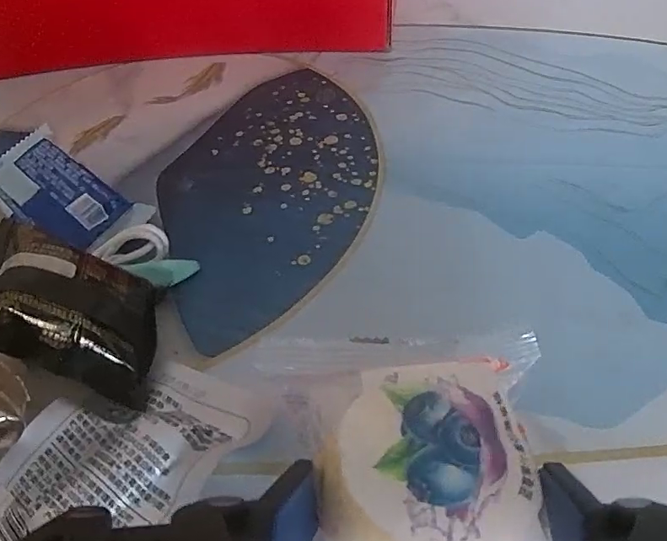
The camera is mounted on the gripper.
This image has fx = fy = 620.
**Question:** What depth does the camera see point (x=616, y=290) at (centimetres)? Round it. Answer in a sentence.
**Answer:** Looking through the camera, point (x=616, y=290) is about 22 cm away.

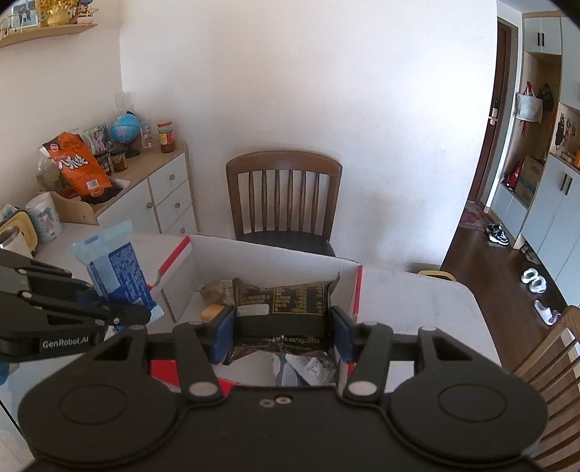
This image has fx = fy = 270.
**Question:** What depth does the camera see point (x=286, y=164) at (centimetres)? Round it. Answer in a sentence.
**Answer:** Looking through the camera, point (x=286, y=164) is about 101 cm away.

